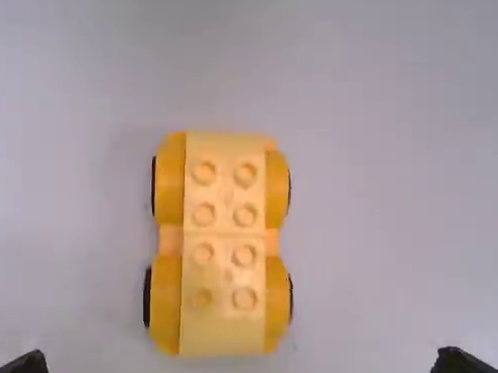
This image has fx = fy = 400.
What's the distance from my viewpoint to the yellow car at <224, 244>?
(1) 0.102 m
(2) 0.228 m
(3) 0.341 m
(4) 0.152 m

(4)

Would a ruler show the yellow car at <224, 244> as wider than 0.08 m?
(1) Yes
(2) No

(2)

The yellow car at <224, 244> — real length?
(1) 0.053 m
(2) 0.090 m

(2)

